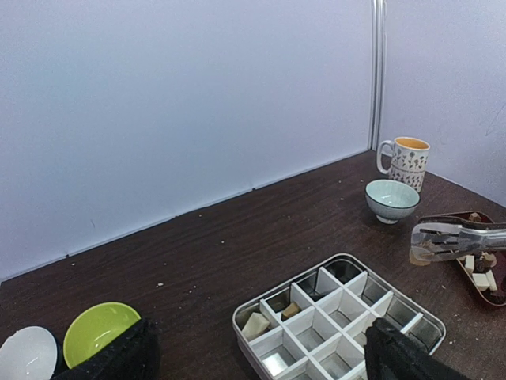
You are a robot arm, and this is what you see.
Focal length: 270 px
In the picture, do the jaws of the gripper sit to the left or to the right of the tray at (x=341, y=296)?
a. left b. right
a
I need the tray at (x=341, y=296) at the green bowl at (x=104, y=321). Do I move it left or right in the picture?
a. left b. right
a
If the gripper has to get closer to the green bowl at (x=104, y=321), which way should it move vertically in the image, down or up?
a. down b. up
a
